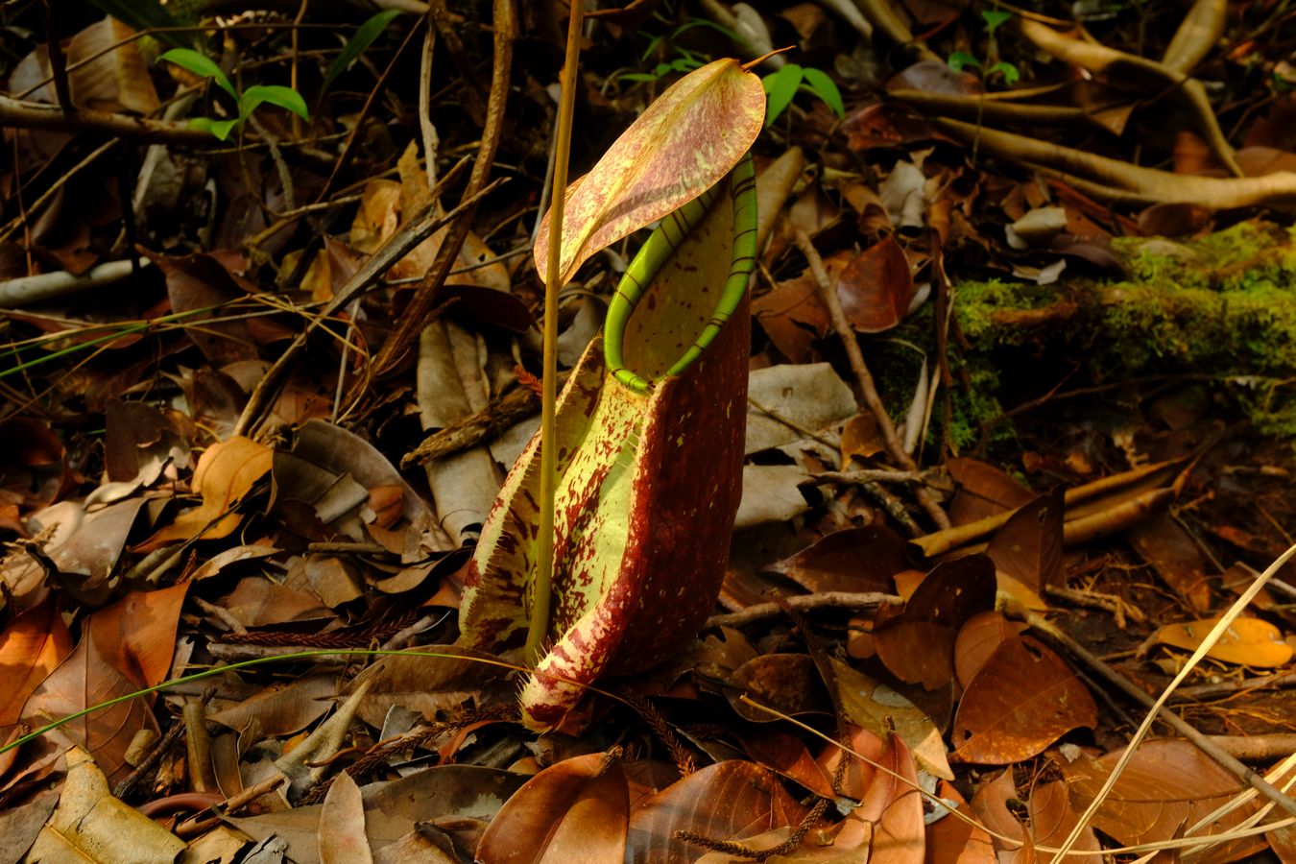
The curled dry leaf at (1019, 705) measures 0.04 m across.
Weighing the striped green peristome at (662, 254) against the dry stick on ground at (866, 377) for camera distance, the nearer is the striped green peristome.
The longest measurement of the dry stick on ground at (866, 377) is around 0.16 m.
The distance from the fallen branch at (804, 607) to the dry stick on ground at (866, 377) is 0.15 m.
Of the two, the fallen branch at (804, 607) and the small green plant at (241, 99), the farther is the small green plant.
